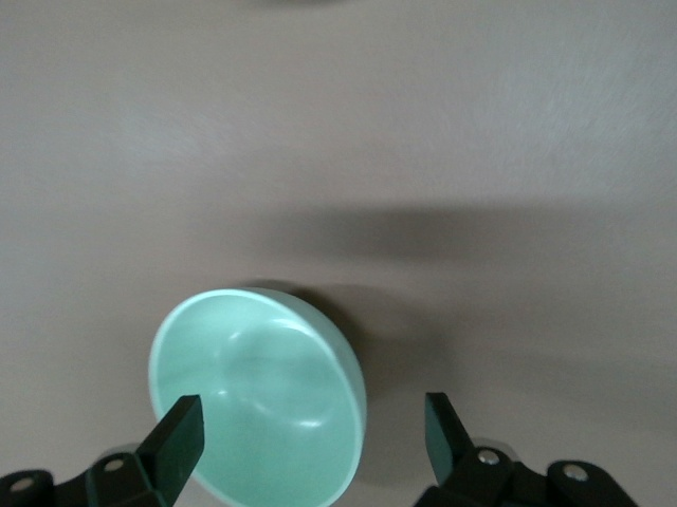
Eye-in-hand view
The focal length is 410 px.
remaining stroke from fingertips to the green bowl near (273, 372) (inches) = 4.0
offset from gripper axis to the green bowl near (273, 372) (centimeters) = 3.2 left, 2.8 down
